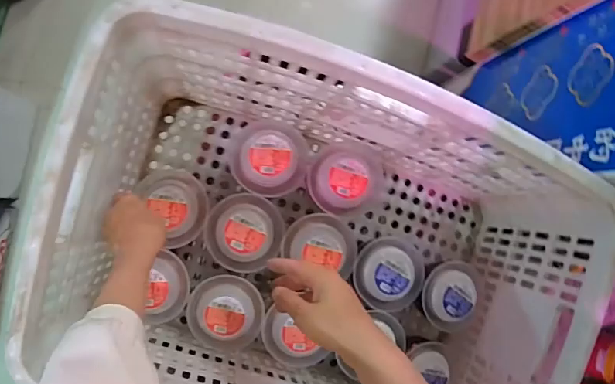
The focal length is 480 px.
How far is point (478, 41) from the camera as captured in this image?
0.95m

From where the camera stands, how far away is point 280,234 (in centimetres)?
59.3

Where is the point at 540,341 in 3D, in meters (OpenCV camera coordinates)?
(0.281, 0.160, 0.497)

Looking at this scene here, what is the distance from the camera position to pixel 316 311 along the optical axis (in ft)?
1.32

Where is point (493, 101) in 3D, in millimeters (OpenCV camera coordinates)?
(347, -184, 843)

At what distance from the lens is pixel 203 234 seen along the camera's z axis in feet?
1.93

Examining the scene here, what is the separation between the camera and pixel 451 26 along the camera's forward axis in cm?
115.7

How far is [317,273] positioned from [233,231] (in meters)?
0.17

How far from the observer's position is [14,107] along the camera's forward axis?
98.5 centimetres

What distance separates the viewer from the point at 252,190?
0.60 m

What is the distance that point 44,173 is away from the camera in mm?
352

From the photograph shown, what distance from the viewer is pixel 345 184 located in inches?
23.51

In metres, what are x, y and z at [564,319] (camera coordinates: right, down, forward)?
(0.297, 0.126, 0.472)
